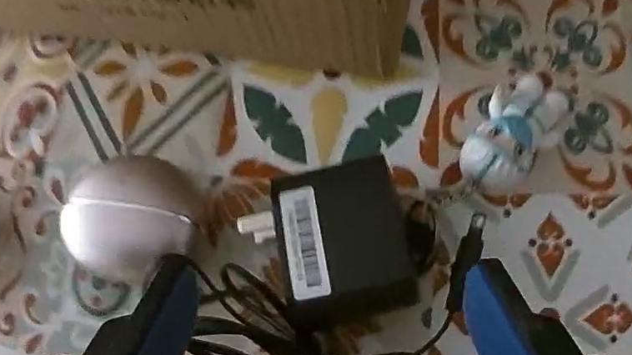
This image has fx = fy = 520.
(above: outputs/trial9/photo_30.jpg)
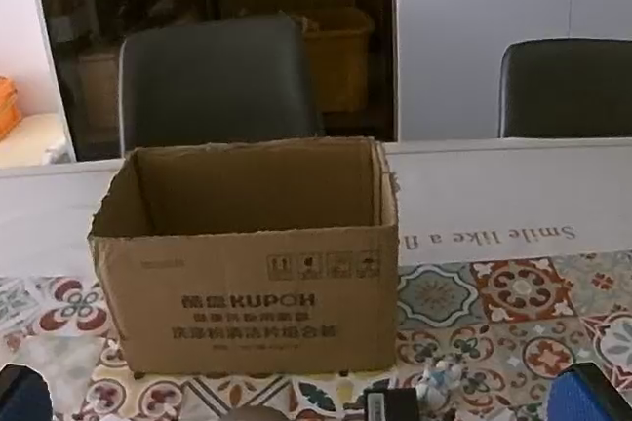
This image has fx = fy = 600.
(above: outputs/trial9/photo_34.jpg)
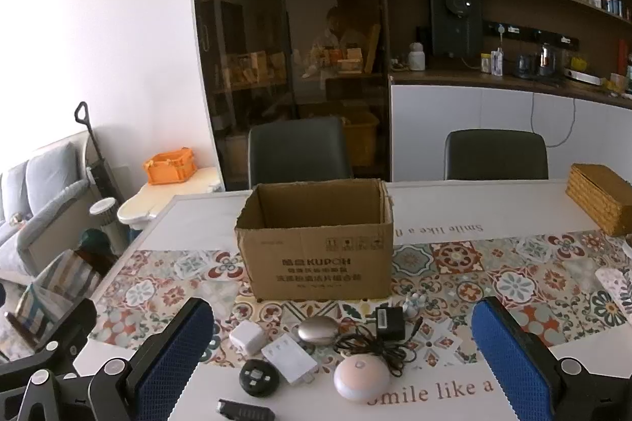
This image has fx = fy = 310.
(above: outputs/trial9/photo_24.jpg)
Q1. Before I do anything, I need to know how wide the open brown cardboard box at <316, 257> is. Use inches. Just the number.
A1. 9.1

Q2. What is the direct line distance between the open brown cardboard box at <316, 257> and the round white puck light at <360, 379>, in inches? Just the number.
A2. 7.5

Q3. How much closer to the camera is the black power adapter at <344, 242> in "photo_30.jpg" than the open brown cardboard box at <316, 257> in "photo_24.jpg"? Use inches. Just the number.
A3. 11.9

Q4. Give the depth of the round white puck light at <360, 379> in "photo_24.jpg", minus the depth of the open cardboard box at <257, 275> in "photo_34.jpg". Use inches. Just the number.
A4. -3.9

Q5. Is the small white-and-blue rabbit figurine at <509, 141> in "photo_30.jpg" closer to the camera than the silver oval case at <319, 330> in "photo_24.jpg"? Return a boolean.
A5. true

